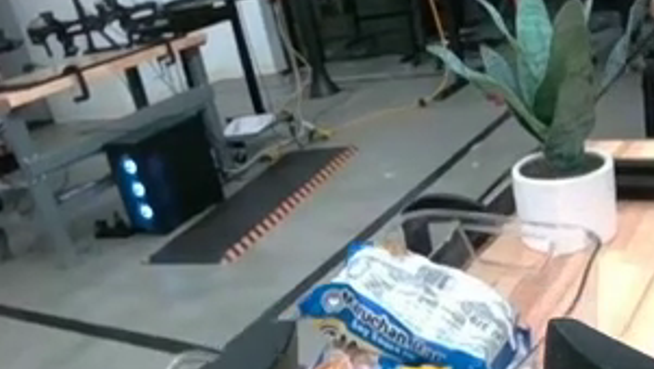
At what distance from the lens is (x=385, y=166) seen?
3.693 metres

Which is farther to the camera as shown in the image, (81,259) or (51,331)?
(81,259)

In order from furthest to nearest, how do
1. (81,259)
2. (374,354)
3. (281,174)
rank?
(281,174), (81,259), (374,354)

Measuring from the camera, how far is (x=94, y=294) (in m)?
2.938

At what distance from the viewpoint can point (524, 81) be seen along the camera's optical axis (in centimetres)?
66.4

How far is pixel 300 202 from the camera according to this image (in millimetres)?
3474

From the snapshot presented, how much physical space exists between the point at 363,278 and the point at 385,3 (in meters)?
5.360

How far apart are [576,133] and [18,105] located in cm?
304.9

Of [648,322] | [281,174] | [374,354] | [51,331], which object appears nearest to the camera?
[374,354]

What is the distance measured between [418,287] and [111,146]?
3142 mm

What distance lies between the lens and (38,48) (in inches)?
162.50

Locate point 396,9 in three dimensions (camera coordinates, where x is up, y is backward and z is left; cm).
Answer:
(136.6, -559.6, -55.3)

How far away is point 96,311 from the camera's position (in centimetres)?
276.0

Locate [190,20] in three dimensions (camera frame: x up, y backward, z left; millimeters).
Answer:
(928, -4095, 774)

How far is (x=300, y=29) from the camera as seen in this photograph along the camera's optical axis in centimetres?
574.4

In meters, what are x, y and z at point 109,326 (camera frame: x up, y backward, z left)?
(-0.530, -2.606, 0.803)

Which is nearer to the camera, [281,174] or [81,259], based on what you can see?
[81,259]

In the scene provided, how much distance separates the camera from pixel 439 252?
722mm

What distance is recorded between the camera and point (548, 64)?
24.79 inches

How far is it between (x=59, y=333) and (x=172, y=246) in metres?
0.706

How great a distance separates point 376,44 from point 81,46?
2458 millimetres

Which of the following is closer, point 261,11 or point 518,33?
point 518,33

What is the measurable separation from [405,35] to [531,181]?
5106mm
